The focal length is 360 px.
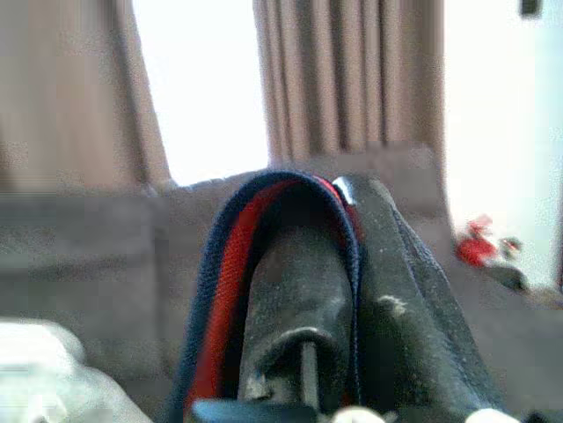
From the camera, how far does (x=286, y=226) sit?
68mm

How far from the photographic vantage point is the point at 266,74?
116.8cm

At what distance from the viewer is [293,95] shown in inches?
46.04

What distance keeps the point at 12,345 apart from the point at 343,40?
3.923 feet

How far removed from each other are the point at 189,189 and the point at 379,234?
3.131 ft

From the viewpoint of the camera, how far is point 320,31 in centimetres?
110.6

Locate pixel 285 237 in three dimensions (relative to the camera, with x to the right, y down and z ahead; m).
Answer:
(0.001, 0.005, 0.066)

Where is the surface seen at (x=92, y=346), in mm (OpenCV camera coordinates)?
(-469, 343, 878)

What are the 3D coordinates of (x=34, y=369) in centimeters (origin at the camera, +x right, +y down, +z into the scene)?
(-50.7, 33.1, 72.8)

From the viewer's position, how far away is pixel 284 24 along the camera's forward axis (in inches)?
44.03

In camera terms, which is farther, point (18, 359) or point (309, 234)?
point (18, 359)

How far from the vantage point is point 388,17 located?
1149 mm

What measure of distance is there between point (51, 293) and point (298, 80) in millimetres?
932

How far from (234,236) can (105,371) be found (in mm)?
990

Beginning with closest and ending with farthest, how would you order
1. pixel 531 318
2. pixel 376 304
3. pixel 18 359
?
pixel 376 304 < pixel 18 359 < pixel 531 318

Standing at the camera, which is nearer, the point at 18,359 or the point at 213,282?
the point at 213,282

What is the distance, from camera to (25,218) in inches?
35.97

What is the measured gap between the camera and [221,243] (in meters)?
0.07

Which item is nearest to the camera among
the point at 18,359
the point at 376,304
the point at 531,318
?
the point at 376,304

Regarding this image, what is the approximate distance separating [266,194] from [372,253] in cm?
2.3

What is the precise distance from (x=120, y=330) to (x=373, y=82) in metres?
1.05

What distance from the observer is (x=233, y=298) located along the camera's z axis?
0.07 m
